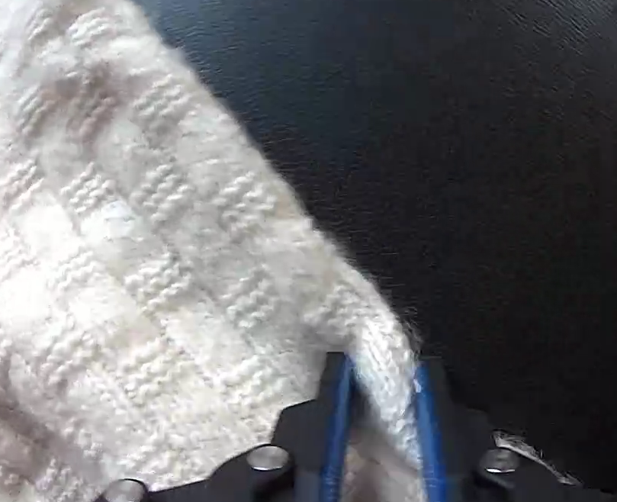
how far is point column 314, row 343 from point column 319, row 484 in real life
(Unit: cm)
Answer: 4.7 cm.
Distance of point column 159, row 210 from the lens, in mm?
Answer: 126 mm.
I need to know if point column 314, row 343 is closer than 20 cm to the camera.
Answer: Yes.
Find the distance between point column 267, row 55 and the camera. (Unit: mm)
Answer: 144 mm.
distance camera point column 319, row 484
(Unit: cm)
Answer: 7.4 cm.
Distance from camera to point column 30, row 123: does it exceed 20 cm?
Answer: No.
